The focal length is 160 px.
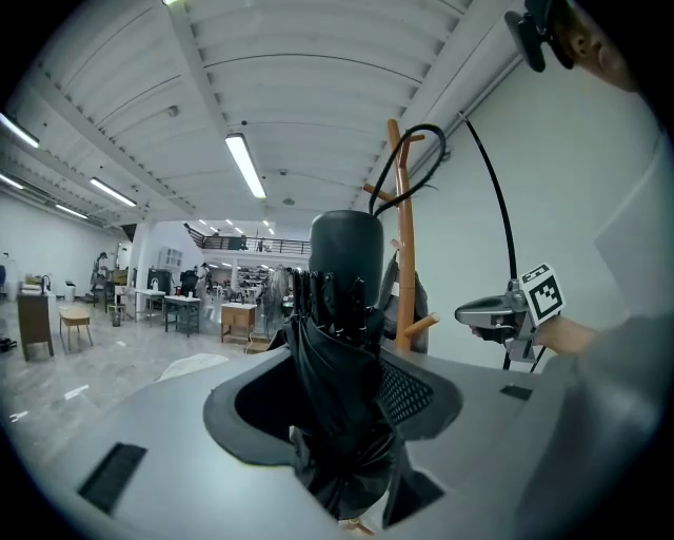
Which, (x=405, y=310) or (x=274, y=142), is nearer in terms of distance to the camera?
(x=405, y=310)

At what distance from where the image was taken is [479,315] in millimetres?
224

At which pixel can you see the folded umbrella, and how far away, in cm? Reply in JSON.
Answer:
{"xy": [339, 358], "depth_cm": 9.0}

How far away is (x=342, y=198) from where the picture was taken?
107.07 inches

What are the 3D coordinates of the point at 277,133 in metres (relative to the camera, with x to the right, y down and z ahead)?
(-0.637, -1.484, 1.336)

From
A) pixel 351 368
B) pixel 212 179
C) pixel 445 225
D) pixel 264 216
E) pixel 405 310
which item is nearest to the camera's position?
pixel 351 368

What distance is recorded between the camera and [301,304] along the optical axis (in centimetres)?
10.5

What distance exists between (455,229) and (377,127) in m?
1.252

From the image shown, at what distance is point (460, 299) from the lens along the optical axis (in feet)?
3.115

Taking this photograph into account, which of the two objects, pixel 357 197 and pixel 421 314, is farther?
pixel 357 197

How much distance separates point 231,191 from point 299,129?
1.885m

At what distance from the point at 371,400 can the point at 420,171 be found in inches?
75.65

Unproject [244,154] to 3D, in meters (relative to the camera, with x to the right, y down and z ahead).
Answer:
(-0.936, -1.189, 1.271)

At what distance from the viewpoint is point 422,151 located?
1.233 meters

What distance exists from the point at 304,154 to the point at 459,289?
213.8 cm

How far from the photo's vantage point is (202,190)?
87.70 inches

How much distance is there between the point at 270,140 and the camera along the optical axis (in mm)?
1426

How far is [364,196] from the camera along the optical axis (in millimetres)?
2380
